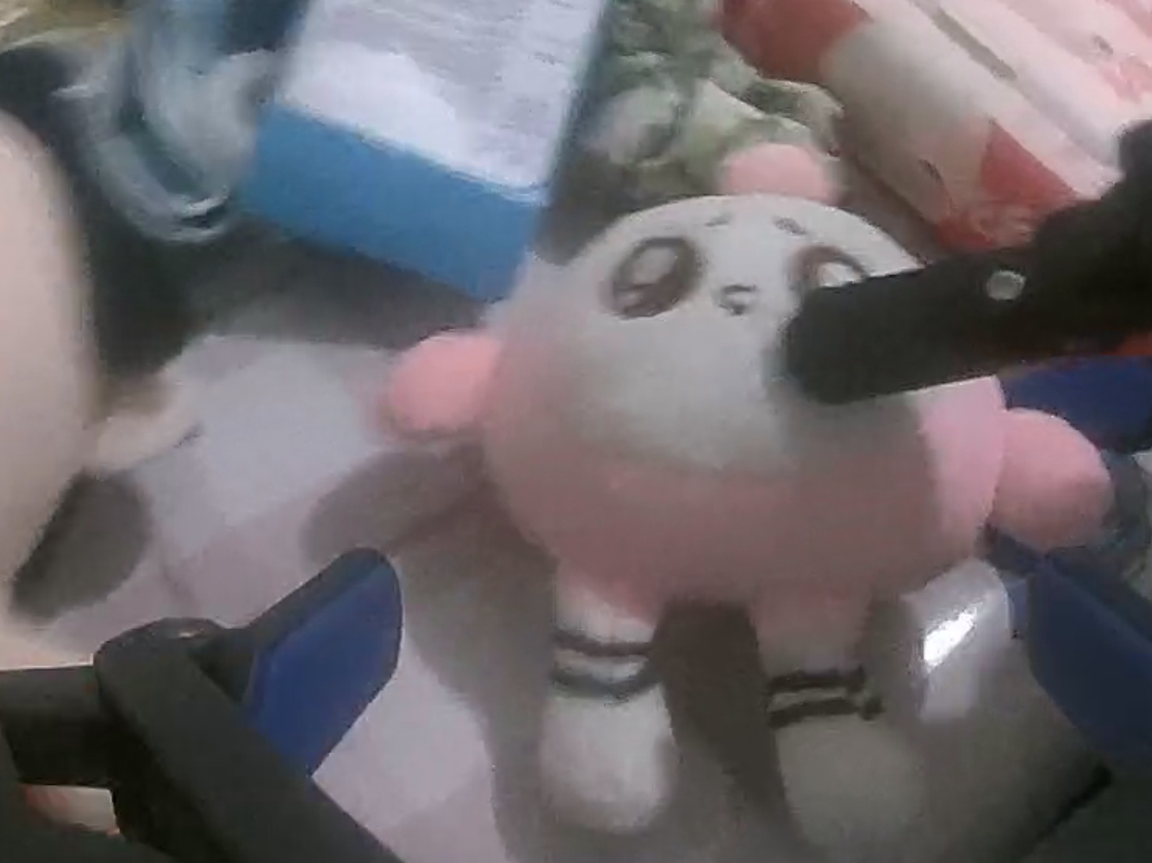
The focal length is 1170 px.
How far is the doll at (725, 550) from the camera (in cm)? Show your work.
Real size ≈ 9.4 cm
Opposite edges: (551, 659), (996, 384)
Size in pixels = √((996 − 551)² + (659 − 384)²) = 523 px
Depth = focal length × real size / size in pixels = 1170 × 9.4 / 523 = 21.0 cm
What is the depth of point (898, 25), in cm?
30.5
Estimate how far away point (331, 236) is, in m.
0.258
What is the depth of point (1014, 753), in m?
0.230
